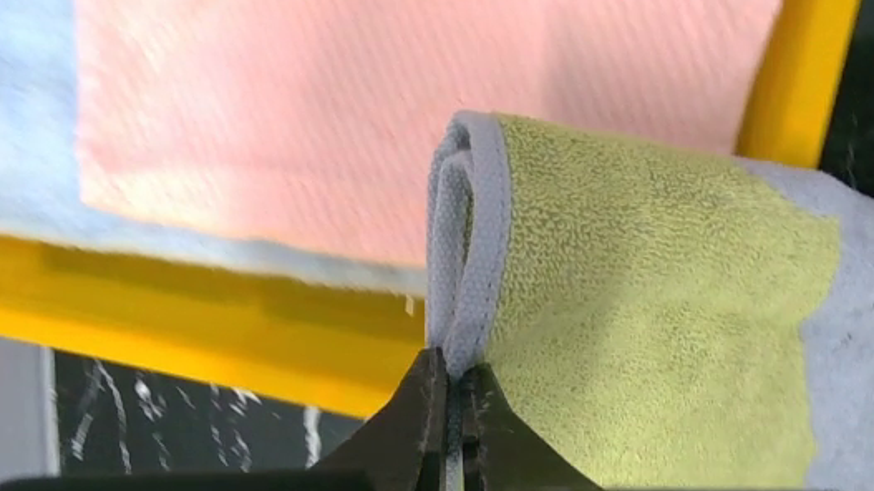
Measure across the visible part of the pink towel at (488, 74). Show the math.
Real size ~ 25.2 cm
Edge pixels: (80, 74), (753, 74)
Size in pixels = 753 - 80 = 673 px
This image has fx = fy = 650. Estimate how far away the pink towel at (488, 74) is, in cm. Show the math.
Distance from the camera = focal length * real size / size in pixels = 650 * 25.2 / 673 = 24.3 cm
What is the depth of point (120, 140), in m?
0.26
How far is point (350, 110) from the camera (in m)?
0.24
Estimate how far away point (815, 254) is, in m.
0.17
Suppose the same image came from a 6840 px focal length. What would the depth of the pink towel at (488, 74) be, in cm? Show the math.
Distance from the camera = focal length * real size / size in pixels = 6840 * 25.2 / 673 = 256.1 cm
